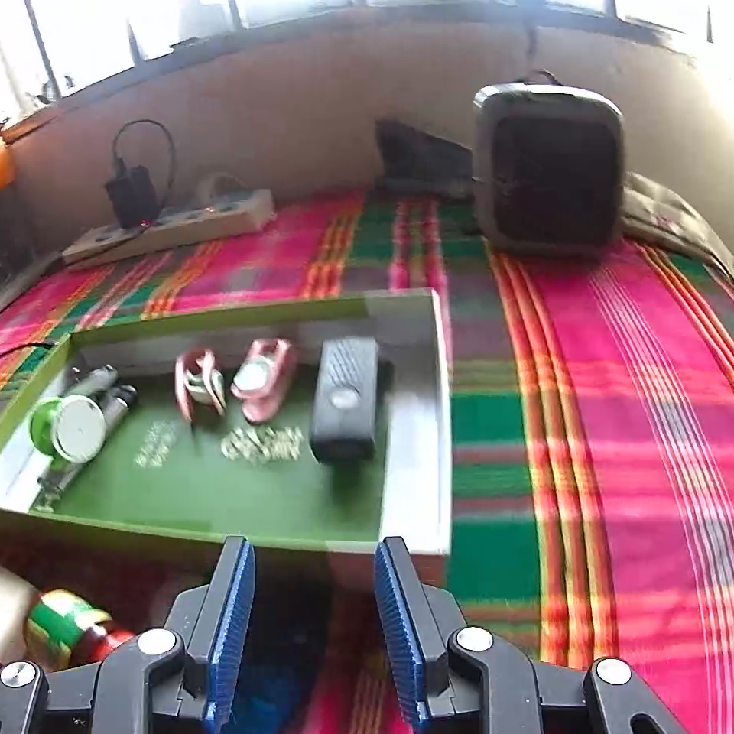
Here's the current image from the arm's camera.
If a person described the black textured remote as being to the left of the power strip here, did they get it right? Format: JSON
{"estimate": "no"}
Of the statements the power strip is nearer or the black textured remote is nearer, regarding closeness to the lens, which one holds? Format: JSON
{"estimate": "the black textured remote is nearer"}
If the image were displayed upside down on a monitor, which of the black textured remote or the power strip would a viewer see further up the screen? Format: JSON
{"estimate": "the black textured remote"}
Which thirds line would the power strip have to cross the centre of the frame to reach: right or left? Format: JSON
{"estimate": "right"}
